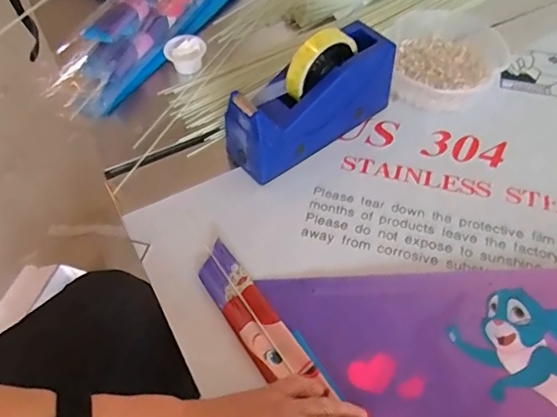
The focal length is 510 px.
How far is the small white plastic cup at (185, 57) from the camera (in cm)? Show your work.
Edge pixels: (163, 51), (206, 51)
True size: about 5.7 cm
Size in the image = 206 - 163 = 43 px
Depth = focal length * true size / size in the image = 510 * 5.7 / 43 = 67.6 cm
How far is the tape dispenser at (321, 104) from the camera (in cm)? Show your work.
Edge pixels: (226, 151), (396, 46)
True size: about 22.3 cm
Size in the image = sqrt((396 - 226)^2 + (151 - 46)^2) = 200 px
Depth = focal length * true size / size in the image = 510 * 22.3 / 200 = 56.9 cm
